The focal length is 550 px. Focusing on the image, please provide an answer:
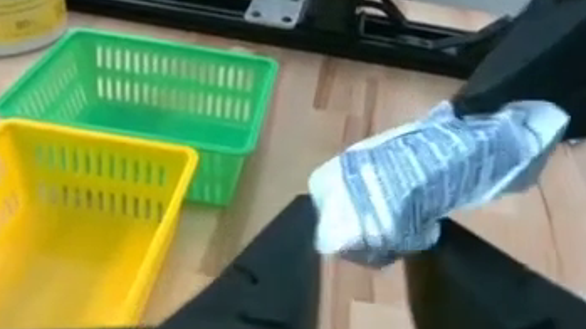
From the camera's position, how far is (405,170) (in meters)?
0.09

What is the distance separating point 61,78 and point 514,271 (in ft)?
1.20

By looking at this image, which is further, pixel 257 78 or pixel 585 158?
pixel 585 158

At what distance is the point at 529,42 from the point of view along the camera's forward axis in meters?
0.10

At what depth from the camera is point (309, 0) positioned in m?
0.51

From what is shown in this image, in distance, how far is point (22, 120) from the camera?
1.007 ft

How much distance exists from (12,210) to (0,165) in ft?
0.09

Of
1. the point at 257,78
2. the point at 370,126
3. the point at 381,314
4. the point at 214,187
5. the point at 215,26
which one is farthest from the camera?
the point at 215,26

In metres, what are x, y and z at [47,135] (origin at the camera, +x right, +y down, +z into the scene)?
(-0.135, -0.017, 0.306)

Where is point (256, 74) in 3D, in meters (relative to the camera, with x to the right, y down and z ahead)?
(-0.026, -0.066, 0.395)

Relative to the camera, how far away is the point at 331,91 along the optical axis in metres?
0.47

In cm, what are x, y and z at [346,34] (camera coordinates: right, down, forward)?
(5.3, -12.6, 52.0)

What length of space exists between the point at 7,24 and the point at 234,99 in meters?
0.20

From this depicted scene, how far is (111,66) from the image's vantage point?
40.8cm

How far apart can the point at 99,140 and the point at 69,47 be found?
12.0cm

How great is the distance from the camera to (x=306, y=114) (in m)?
0.44

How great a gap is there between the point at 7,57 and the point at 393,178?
459mm

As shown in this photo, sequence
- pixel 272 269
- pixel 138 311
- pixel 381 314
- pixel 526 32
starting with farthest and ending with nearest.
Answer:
pixel 381 314 → pixel 138 311 → pixel 526 32 → pixel 272 269

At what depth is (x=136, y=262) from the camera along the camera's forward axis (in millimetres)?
310

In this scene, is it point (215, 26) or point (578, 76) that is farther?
point (215, 26)

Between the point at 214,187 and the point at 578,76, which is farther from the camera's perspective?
the point at 214,187

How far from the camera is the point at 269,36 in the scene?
52.1 centimetres
